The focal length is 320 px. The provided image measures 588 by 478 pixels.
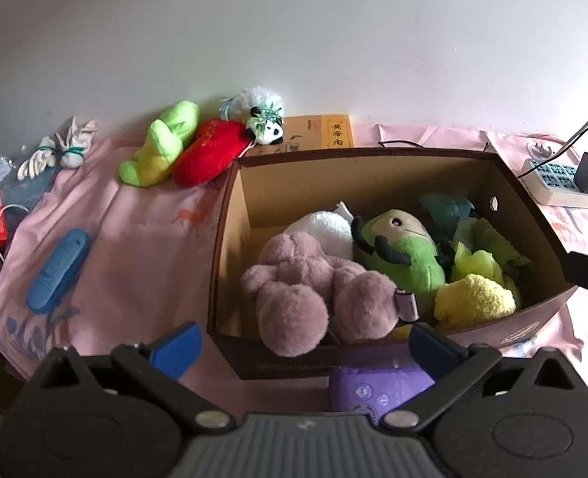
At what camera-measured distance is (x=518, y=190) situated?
0.961 feet

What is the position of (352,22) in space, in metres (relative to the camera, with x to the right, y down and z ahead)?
(0.093, -0.363, 0.444)

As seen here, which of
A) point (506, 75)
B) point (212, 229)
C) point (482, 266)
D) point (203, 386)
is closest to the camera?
point (482, 266)

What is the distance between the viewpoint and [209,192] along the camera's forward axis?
0.496m

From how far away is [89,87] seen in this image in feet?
1.703

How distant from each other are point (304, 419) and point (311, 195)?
32.7 cm

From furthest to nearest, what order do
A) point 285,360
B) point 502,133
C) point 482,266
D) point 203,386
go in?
point 502,133, point 203,386, point 482,266, point 285,360

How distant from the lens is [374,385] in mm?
215

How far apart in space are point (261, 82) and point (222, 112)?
0.092 meters

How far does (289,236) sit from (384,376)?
13.8cm

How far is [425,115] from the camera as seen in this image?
56.4 cm

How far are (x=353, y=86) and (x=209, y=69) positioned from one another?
0.266 m

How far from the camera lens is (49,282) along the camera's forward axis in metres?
0.360

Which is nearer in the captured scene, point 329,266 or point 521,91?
point 329,266

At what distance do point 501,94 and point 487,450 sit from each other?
683 mm

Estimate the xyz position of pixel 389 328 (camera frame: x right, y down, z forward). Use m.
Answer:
(0.056, 0.053, 0.180)

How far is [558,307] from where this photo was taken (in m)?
0.219

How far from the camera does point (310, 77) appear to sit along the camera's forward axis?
528 mm

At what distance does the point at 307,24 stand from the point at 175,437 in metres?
0.566

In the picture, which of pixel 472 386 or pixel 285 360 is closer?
pixel 472 386

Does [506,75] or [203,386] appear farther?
[506,75]

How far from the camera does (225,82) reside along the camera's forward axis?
0.537 meters

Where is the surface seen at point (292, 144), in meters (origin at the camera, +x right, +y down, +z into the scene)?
(-0.003, -0.159, 0.527)
